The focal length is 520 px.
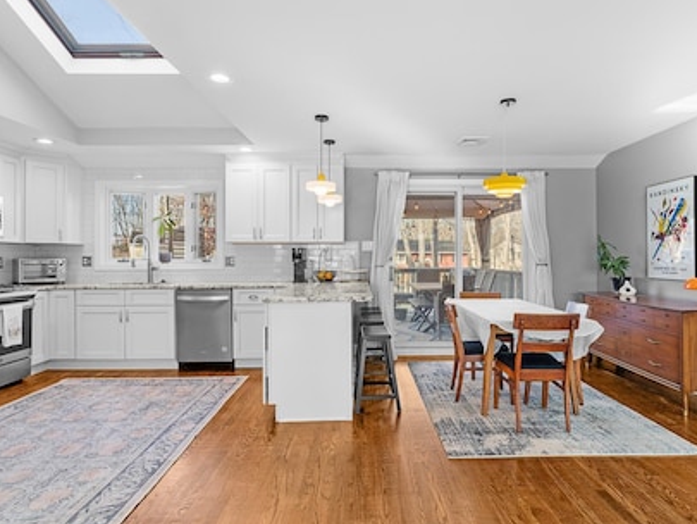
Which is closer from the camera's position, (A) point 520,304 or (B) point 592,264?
(A) point 520,304

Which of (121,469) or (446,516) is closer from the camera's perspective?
(446,516)

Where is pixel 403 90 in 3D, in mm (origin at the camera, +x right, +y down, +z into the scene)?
(410, -1266, 3803)

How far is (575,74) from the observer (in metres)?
3.40

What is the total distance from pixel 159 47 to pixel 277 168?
2.80m

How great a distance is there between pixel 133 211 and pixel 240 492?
4.50 m

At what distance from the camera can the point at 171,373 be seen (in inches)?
221

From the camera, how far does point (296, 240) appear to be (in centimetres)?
595

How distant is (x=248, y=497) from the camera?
2722 mm

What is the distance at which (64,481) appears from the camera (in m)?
2.93

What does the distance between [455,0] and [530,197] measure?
4077 millimetres

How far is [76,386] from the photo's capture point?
4978 mm

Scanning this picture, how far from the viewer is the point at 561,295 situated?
628 centimetres

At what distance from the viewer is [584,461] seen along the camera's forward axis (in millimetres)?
3067

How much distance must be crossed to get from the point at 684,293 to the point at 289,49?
155 inches

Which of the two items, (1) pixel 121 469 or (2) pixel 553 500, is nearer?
(2) pixel 553 500

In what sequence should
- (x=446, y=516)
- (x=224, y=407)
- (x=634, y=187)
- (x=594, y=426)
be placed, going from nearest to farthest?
(x=446, y=516) < (x=594, y=426) < (x=224, y=407) < (x=634, y=187)

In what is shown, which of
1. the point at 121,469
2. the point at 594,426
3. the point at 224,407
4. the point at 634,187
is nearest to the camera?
the point at 121,469

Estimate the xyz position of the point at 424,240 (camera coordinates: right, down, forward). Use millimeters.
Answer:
(949, -274, 6468)

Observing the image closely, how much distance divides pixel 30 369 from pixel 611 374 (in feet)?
18.8

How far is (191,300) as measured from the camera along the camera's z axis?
18.6 feet

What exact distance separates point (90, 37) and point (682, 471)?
18.5ft

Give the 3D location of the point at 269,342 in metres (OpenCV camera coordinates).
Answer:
(-0.58, 0.59, 3.94)
